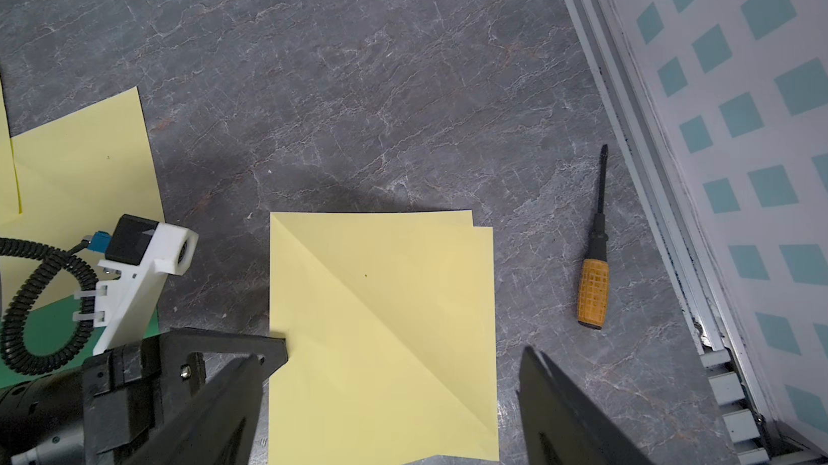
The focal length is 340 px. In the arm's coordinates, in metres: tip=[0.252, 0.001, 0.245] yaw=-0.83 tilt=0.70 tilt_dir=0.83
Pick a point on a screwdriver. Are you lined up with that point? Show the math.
Screwdriver: at (594, 283)
Spot straight below the gripper: (402, 320)
Gap right in the picture ≈ 0.169 m
Gap up in the picture ≈ 0.025 m
Picture right, in the arm's axes = (cos(yaw), sin(yaw)) = (cos(-0.83), sin(-0.83)) = (0.675, -0.738)
Picture up, in the arm's axes = (-sin(yaw), cos(yaw)) = (0.738, 0.675)
Move = gap right * picture right + gap up * picture up = 0.169 * (0.675, -0.738) + 0.025 * (0.738, 0.675) = (0.133, -0.108) m
Target = tip + move = (0.252, 0.001) + (0.133, -0.108) = (0.385, -0.107) m
Distance to move = sqrt(0.133^2 + (-0.108)^2) = 0.171 m
Lined up (within 0.02 m)? 0.171 >= 0.02, so no
